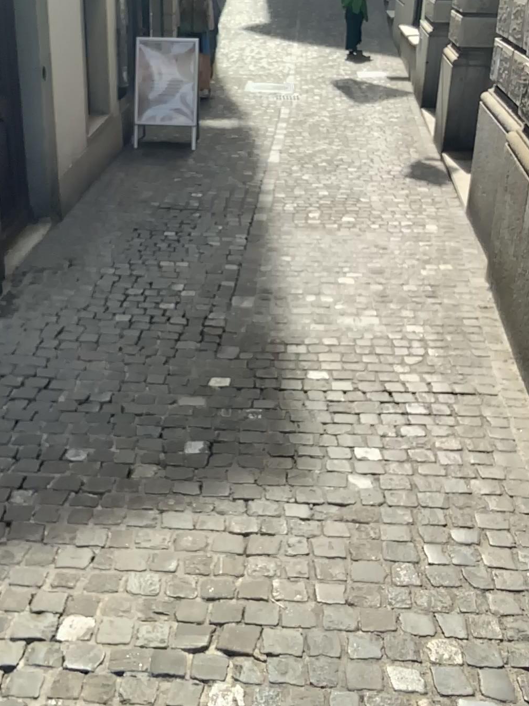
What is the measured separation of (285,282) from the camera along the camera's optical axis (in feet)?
16.3

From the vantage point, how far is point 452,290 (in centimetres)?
500

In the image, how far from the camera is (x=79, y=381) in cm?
371

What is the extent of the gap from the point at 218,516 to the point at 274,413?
80 centimetres

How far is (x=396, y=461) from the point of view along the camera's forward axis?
3.19 metres

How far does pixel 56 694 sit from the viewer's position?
2049mm

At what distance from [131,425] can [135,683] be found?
139 cm

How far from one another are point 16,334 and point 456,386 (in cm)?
211

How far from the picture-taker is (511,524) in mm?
2825

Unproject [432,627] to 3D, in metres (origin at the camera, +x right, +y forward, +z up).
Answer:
(0.45, 2.35, -0.73)

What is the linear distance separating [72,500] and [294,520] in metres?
0.74

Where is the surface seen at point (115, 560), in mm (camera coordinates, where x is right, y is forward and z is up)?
(-442, 2551, -612)

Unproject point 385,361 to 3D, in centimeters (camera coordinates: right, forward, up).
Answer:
(57, 403, -4)

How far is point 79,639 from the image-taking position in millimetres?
2228

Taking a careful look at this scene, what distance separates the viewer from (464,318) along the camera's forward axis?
15.1 feet

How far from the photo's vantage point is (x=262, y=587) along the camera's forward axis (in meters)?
2.46
